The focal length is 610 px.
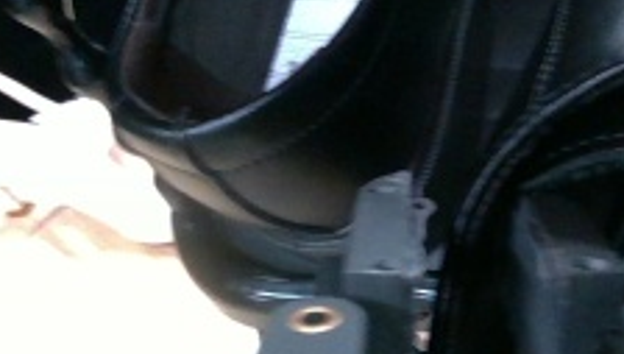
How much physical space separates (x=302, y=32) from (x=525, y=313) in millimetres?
160

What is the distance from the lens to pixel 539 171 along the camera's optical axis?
0.087 meters

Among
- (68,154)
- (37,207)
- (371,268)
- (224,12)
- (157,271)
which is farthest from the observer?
(37,207)

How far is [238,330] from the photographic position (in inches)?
13.15

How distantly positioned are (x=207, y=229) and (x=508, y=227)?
0.165 m

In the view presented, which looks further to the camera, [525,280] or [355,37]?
[355,37]

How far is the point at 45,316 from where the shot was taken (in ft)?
1.257

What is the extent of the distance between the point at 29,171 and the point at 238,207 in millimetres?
265

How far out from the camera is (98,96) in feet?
0.685

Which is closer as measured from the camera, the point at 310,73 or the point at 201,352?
the point at 310,73

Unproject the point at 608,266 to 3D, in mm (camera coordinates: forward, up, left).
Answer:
(70, -11, -37)

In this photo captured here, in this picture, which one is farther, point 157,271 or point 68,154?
point 68,154

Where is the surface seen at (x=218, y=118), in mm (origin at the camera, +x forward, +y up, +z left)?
(135, 12, 19)

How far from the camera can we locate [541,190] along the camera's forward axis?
8.9 centimetres

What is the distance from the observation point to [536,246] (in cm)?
7.9

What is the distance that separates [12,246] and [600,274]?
0.430 metres

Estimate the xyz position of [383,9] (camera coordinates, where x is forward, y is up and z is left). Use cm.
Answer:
(14.0, 3.9, -1.7)

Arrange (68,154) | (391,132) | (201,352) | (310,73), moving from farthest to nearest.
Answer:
(68,154) > (201,352) > (391,132) > (310,73)

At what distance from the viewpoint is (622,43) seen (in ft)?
0.262

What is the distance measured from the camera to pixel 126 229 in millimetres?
388

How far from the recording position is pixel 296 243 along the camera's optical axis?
0.188 m
